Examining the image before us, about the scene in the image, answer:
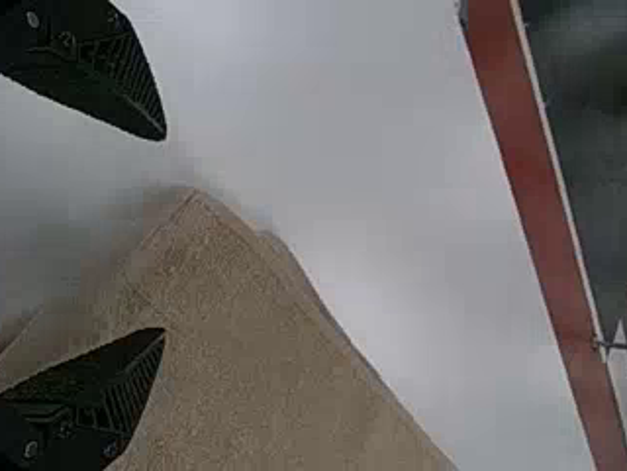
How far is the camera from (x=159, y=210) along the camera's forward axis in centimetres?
23.2

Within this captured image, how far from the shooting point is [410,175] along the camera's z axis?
380 millimetres

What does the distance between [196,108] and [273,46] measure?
7.8 centimetres

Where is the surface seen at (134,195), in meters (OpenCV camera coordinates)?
(-0.093, -0.021, 0.224)

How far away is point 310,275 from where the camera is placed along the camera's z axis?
0.298 m

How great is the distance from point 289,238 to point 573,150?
330.9cm

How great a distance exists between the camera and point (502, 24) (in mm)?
2325

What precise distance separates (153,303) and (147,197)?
5.6 centimetres

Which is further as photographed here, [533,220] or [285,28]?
[533,220]

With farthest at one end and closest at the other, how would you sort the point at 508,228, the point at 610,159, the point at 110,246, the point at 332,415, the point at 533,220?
the point at 610,159 > the point at 533,220 > the point at 508,228 > the point at 332,415 > the point at 110,246

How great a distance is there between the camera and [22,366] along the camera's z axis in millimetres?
188

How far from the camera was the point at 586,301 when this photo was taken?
2.990 m

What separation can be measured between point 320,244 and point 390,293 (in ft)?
0.287

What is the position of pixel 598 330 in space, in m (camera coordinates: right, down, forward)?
(2.182, 0.728, 3.153)

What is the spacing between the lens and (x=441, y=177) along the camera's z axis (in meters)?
0.412

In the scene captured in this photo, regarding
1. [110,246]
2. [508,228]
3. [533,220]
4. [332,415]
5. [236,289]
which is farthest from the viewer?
[533,220]

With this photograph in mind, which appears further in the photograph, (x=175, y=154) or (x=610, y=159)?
(x=610, y=159)

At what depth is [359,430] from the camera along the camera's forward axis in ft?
1.017

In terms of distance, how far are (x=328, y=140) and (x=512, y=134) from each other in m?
2.334

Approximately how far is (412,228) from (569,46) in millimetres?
3514

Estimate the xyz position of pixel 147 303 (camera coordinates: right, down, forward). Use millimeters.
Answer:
(-85, 35, 220)

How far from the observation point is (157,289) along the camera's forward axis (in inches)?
8.77

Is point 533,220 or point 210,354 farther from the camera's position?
point 533,220
